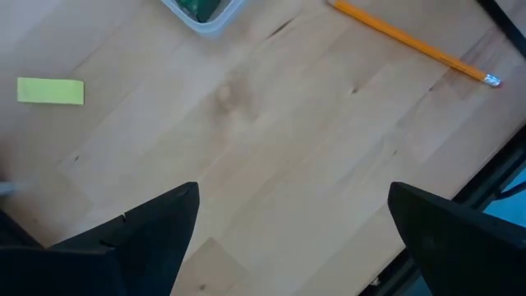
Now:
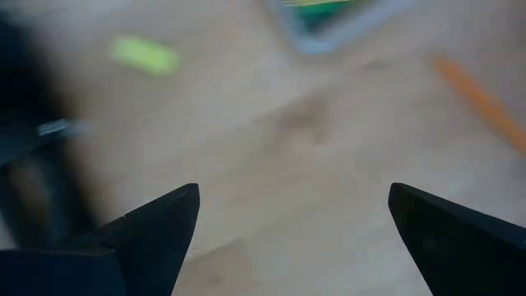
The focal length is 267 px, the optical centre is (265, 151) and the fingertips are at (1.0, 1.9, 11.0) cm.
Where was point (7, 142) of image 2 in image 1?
out of view
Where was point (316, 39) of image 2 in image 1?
[210, 22]
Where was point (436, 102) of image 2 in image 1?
[349, 44]
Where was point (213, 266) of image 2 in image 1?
[196, 271]
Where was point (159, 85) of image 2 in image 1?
[81, 113]
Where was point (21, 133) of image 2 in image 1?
out of view
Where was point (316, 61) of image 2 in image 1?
[221, 43]
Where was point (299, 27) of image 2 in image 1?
[188, 15]
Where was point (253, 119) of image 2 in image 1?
[184, 115]
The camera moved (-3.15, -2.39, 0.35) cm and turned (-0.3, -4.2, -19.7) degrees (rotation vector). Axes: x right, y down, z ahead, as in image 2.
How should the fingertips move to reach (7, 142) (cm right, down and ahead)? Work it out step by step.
Match in image 1: out of view, so can't triangulate
Depth ≈ 21.7 cm
Right of the camera ≈ -21.2 cm
Down from the camera ≈ -0.7 cm
Offset = (right, down, depth) - fingertips = (-21.2, -0.7, 21.7) - (1.0, 1.9, 11.0) = (-22.2, -2.6, 10.7) cm
Between the fingers? no
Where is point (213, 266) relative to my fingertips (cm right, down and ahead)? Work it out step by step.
Match in image 1: (196, 271)
Lens distortion: small
Without the rotation = (196, 271) rotated by (0.3, 4.2, 19.7) degrees = (181, 241)
Disparity in x = 181 - 213 = -32 px
Pixels from centre = 181 - 265 = -84 px
Depth = (focal length · move right - pixels from centre · move ahead) / disparity = (267 · (-3.15) - (-84) · 0.35) / (-32) = (-841.05 - (-29.4)) / (-32) = -811.65 / (-32) = 25.4 cm
Right of the camera ≈ -5.0 cm
Down from the camera ≈ 11.1 cm
Offset = (right, down, depth) - fingertips = (-5.0, 11.1, 25.4) - (1.0, 1.9, 11.0) = (-6.0, 9.2, 14.4) cm
Between the fingers? no
